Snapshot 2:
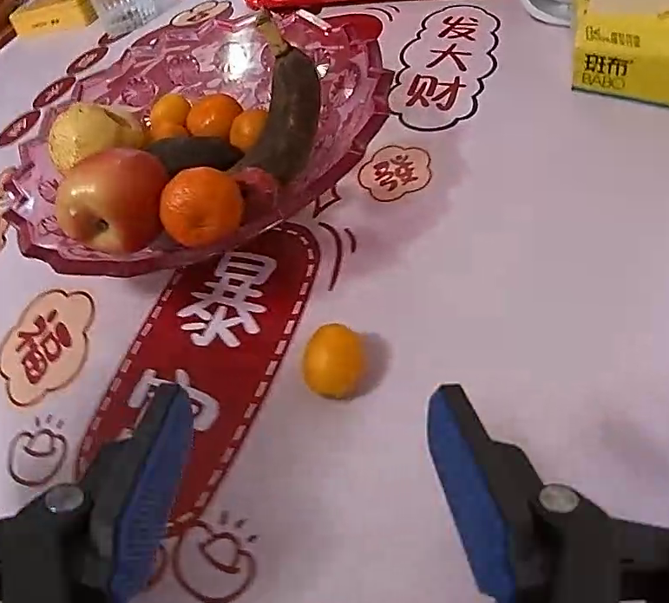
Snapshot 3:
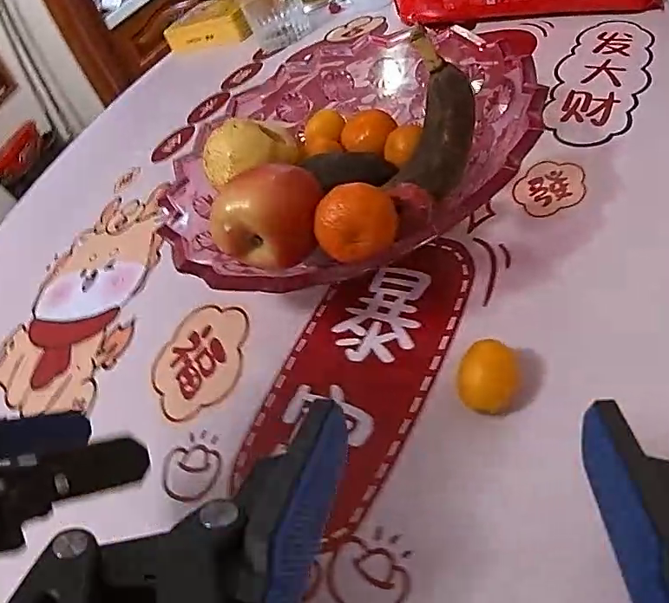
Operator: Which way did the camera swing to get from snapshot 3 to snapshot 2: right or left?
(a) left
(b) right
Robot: (b) right
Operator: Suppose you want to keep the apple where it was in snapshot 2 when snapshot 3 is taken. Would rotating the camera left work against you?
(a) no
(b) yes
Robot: (b) yes
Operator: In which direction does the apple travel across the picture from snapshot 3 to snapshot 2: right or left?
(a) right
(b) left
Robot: (b) left
